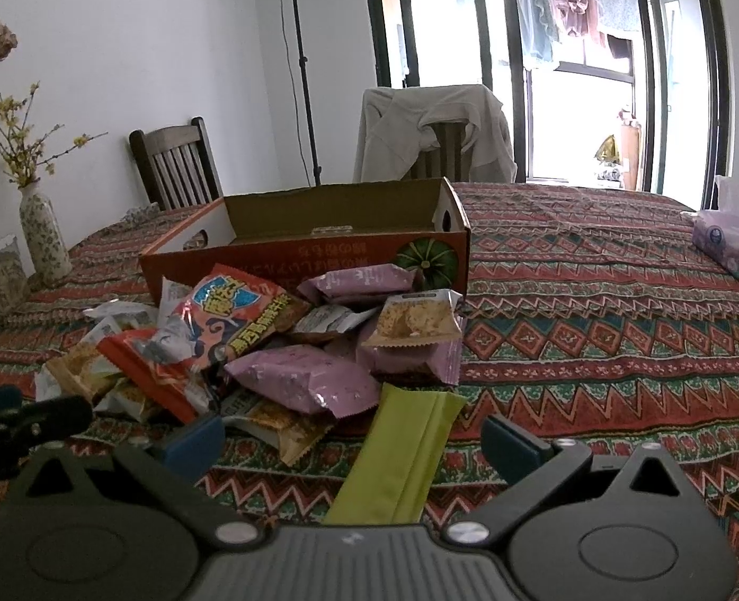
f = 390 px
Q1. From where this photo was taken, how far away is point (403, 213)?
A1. Roughly 54.2 centimeters.

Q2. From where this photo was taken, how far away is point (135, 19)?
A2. Roughly 80.6 centimeters.

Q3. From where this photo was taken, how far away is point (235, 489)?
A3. Roughly 19.5 centimeters.

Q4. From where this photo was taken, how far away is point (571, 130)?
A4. Roughly 313.8 centimeters.

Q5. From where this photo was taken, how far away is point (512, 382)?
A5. Roughly 25.5 centimeters.

